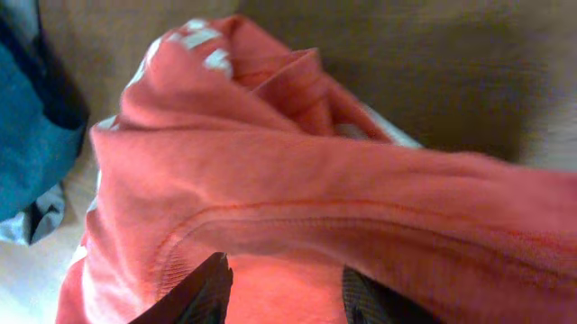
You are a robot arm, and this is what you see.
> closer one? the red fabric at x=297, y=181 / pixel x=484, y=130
red fabric at x=297, y=181
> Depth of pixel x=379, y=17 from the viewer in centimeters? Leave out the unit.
11.2
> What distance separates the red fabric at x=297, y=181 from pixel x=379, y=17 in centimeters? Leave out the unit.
7.7
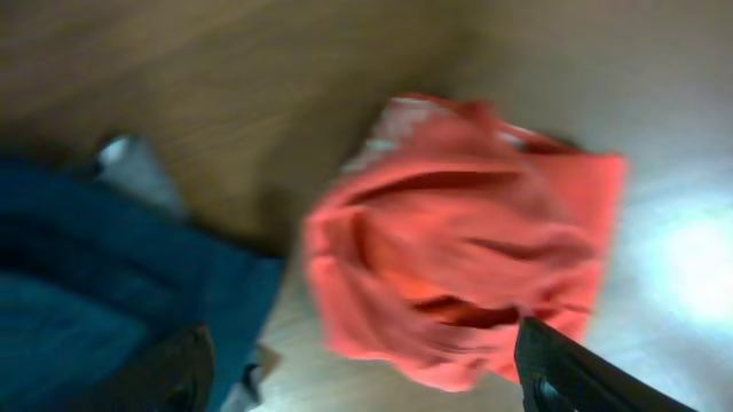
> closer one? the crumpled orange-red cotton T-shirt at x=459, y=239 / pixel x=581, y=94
crumpled orange-red cotton T-shirt at x=459, y=239
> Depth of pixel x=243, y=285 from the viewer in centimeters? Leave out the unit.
30.2
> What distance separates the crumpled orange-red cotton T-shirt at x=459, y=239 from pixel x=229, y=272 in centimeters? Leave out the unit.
18.4
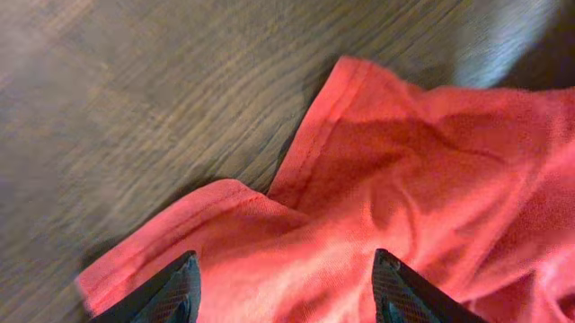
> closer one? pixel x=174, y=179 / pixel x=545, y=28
pixel x=174, y=179
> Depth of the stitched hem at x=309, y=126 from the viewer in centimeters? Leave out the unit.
13.6
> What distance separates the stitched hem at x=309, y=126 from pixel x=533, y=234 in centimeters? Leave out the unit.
12.9
